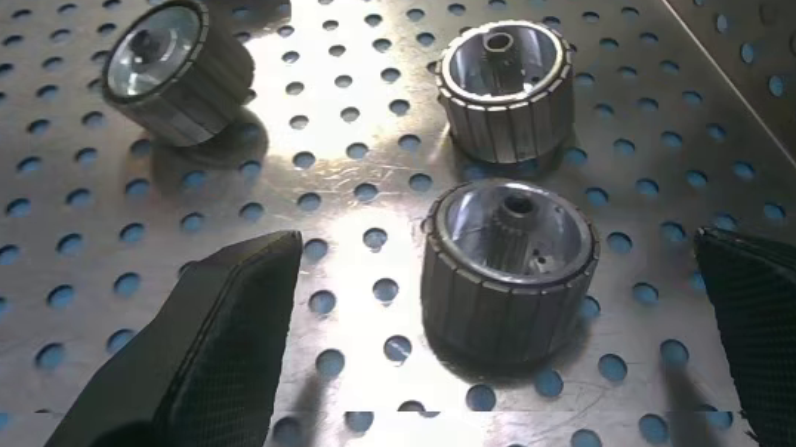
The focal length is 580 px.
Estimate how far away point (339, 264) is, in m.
0.14
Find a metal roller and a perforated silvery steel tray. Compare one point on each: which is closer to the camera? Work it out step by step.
Metal roller: at (503, 74), depth ≈ 16.5 cm
Perforated silvery steel tray: at (622, 446), depth ≈ 11.3 cm
Comparison: 11.3 < 16.5
Closer to the camera: perforated silvery steel tray
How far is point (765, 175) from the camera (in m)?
0.16
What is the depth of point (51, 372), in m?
0.12
